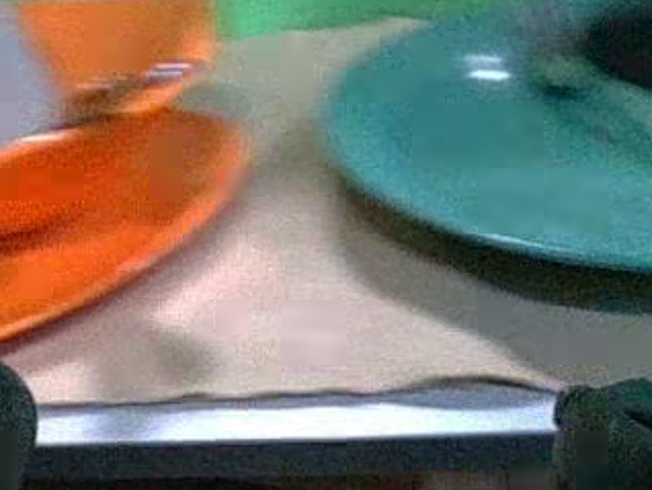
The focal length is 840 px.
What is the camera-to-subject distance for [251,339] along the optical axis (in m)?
0.260

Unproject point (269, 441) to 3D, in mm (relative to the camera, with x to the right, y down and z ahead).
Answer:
(-15, 54, 224)

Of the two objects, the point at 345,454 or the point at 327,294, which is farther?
the point at 327,294

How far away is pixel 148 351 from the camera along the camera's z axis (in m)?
0.257

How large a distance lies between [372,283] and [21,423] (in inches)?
7.78

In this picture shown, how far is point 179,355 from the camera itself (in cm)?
25.5

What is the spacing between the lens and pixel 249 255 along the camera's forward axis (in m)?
0.301

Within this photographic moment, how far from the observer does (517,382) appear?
0.235 m

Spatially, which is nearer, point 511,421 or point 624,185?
point 511,421

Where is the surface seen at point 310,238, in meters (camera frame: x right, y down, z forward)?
(-0.006, -0.002, 0.307)

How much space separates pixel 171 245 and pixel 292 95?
159 mm

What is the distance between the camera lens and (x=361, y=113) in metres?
0.340

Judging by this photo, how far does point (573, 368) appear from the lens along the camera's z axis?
240 mm

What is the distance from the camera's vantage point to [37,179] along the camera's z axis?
0.895 ft

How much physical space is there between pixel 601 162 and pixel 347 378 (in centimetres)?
14.8

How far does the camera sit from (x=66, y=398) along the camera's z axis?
0.240 meters

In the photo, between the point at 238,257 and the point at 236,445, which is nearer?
the point at 236,445

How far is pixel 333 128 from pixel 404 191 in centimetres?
4.8

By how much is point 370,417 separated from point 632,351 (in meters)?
0.078

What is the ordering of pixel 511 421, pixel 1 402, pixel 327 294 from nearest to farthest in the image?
pixel 1 402, pixel 511 421, pixel 327 294

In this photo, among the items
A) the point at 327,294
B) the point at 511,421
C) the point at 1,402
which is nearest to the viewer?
the point at 1,402

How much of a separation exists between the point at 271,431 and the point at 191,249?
103 mm

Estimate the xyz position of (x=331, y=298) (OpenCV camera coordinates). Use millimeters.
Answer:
(1, 18, 275)
